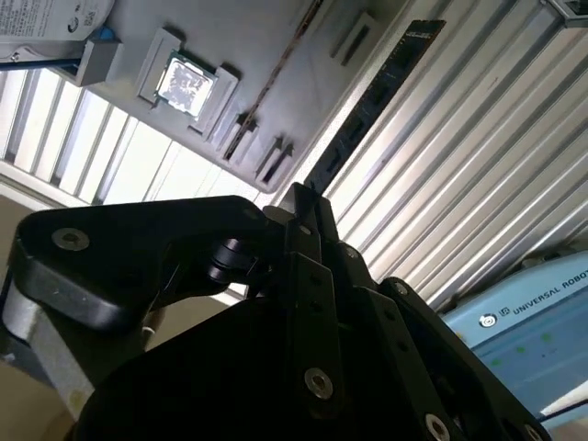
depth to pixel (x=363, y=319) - 9.0cm
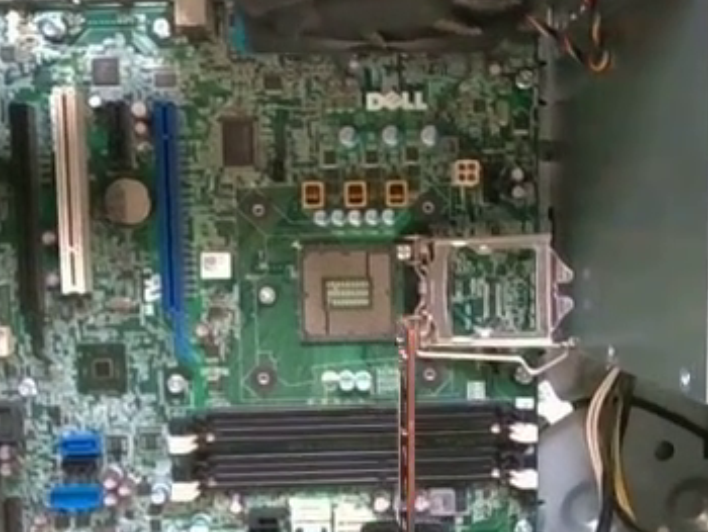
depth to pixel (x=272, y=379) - 35.9cm
